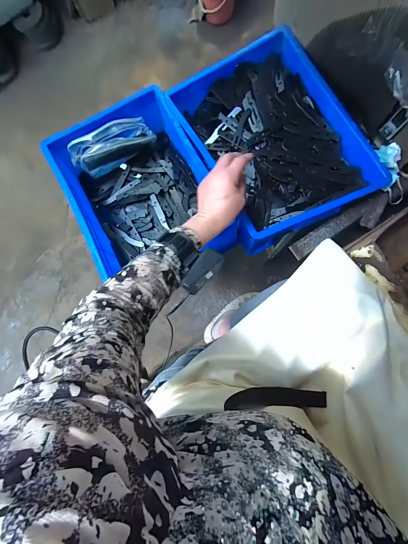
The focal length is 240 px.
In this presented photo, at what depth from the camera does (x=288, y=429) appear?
20.6 cm

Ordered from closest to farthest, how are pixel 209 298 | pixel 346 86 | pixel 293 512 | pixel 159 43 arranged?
pixel 293 512 → pixel 346 86 → pixel 209 298 → pixel 159 43

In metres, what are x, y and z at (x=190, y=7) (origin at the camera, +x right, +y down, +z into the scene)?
(-0.080, -1.537, 1.415)

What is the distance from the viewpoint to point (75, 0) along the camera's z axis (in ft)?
4.615

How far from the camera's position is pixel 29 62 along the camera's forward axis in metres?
1.507

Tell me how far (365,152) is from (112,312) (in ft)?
1.832

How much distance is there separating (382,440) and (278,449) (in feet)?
0.977

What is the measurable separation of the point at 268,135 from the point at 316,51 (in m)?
0.180

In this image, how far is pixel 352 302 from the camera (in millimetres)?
384

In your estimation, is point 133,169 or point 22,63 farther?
point 22,63

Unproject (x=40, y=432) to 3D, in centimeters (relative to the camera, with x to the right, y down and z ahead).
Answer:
(-8.4, 8.2, 12.5)

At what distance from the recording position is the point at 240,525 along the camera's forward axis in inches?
5.17

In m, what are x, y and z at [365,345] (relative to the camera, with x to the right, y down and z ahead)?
(0.250, 0.114, 0.378)

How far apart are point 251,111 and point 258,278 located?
76.4 centimetres

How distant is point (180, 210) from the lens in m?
0.581

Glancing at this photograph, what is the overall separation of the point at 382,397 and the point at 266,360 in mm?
196

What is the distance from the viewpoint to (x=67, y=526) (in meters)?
0.090

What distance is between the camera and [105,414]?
155mm

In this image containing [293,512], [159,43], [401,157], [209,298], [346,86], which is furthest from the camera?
[159,43]

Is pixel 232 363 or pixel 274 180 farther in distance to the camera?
pixel 274 180

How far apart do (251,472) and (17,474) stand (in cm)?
13.3

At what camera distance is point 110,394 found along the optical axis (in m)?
0.170

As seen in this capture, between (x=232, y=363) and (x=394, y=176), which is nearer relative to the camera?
(x=232, y=363)
